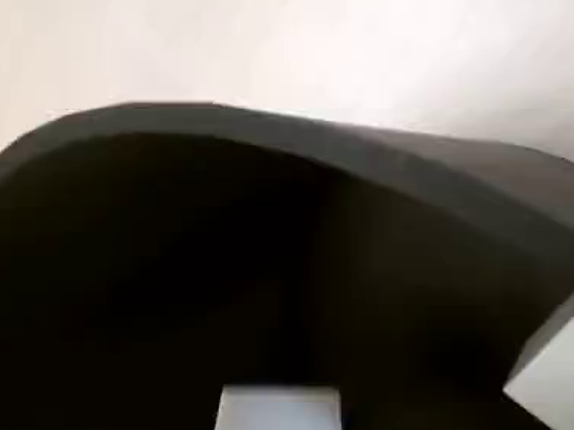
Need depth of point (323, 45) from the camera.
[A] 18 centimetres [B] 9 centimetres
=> A
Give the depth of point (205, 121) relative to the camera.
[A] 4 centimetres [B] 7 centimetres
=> B
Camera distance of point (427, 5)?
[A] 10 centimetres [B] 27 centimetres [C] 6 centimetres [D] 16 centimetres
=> D
